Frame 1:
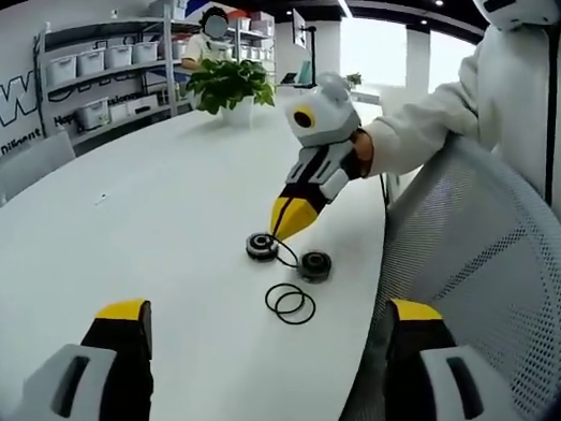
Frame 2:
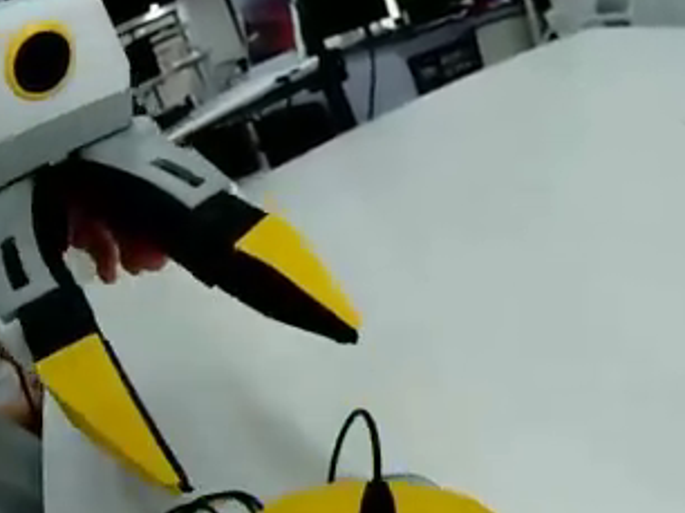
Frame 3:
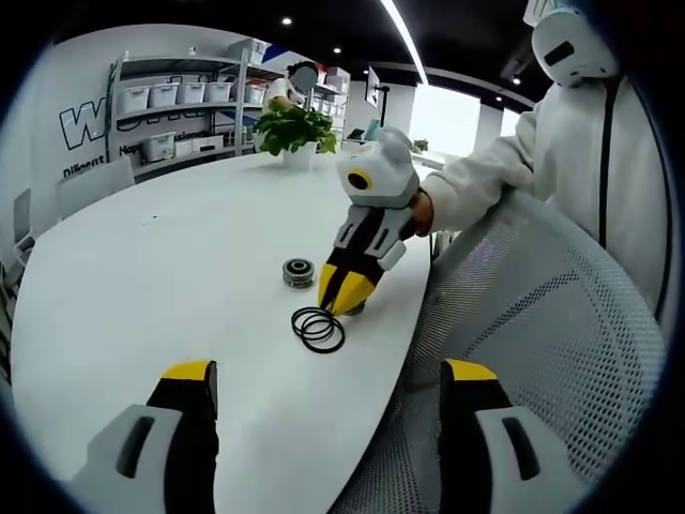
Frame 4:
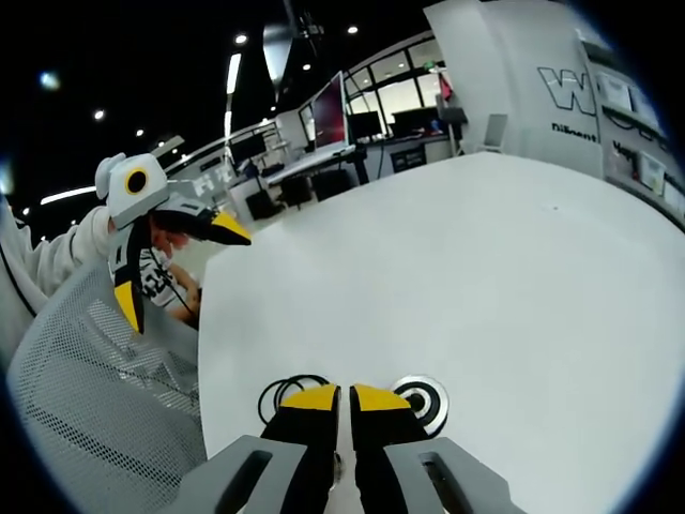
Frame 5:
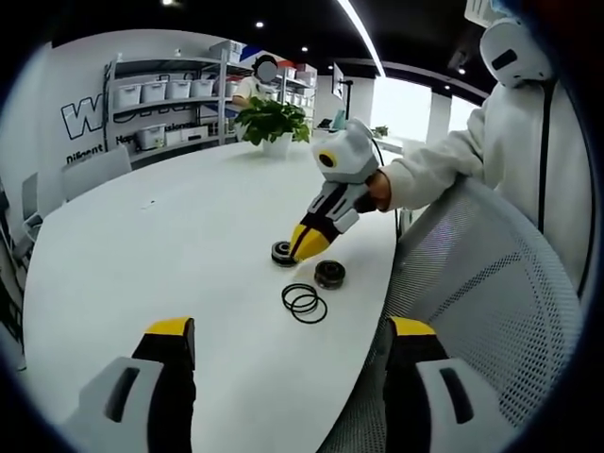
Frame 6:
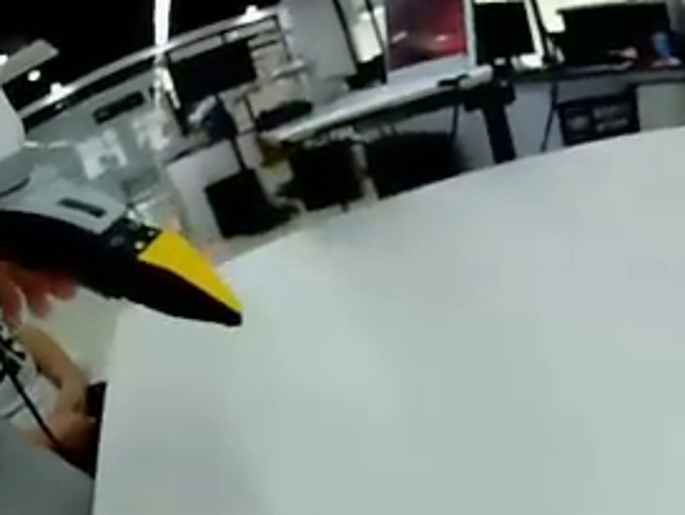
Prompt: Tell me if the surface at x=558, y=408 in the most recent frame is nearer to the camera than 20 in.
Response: yep

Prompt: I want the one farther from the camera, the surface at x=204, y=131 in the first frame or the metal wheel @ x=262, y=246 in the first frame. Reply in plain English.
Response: Looks like the surface at x=204, y=131 in the first frame.

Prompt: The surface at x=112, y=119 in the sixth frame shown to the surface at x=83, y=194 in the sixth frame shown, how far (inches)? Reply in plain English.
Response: I'd say 200.3 in.

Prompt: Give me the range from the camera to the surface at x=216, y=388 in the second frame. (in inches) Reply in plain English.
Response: Around 10.5 in.

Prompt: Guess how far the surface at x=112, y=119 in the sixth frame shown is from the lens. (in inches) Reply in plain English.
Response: 183.9 in, roughly.

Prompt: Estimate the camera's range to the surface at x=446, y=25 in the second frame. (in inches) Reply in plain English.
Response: Approximately 73.2 in.

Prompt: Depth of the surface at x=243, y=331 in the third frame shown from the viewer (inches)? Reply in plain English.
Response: 8.6 in from the camera.

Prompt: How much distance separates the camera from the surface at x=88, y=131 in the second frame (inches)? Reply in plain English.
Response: Roughly 6.4 in.

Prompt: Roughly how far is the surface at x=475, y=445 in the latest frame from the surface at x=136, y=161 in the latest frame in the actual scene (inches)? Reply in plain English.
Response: About 195.0 in.

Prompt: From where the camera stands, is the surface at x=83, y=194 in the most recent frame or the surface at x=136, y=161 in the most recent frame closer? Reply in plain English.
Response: The surface at x=83, y=194 in the most recent frame.

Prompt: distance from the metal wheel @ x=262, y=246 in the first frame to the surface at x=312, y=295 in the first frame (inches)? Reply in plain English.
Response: Straight line: 3.6 in.

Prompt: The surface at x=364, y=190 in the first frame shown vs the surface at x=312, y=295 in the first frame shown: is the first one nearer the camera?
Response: nope

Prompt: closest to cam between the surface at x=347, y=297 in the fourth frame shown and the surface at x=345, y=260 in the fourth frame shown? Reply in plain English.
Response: The surface at x=347, y=297 in the fourth frame shown, it seems.

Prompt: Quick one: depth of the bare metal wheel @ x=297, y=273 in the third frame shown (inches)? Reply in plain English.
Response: Depth: 11.2 in.

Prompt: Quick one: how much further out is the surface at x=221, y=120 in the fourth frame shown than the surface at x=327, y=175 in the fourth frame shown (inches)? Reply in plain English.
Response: The gap is 48.6 in.

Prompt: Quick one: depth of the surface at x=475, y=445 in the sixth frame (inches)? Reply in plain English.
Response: 7.5 in or so.

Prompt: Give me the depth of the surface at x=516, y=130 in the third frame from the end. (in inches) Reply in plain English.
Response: The camera is 50.2 in from the surface at x=516, y=130 in the third frame from the end.

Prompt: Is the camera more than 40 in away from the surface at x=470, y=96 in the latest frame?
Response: nope

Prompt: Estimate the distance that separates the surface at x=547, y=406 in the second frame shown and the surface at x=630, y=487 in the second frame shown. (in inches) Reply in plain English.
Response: About 2.0 in apart.

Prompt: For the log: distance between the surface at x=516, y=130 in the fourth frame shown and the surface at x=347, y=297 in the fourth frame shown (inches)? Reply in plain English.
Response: 87.0 in or so.

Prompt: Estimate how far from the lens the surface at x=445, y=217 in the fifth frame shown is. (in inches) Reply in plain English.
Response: Close to 10.9 in.

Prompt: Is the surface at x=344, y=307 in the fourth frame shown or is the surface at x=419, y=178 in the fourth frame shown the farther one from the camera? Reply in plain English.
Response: The surface at x=419, y=178 in the fourth frame shown.

